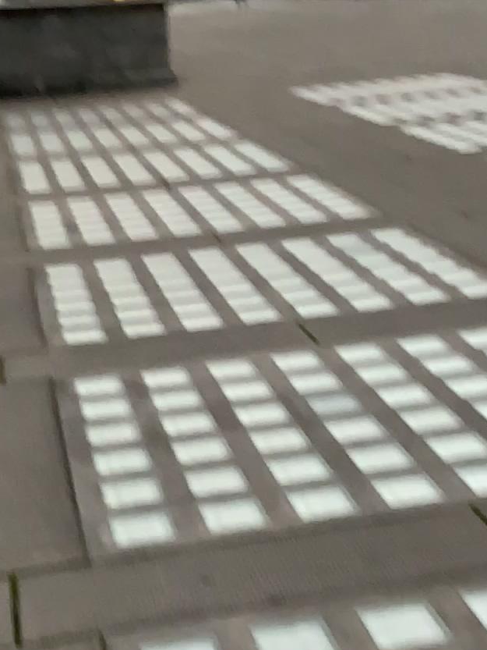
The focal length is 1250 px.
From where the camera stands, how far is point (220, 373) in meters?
4.59

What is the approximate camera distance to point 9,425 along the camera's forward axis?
4.33m

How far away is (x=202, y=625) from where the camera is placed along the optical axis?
3.03m

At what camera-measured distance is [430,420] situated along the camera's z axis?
421 cm

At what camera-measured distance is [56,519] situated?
12.2 feet

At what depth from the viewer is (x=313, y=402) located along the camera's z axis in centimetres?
432

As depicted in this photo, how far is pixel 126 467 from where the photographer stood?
4.14 m

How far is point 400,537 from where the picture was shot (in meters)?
3.39
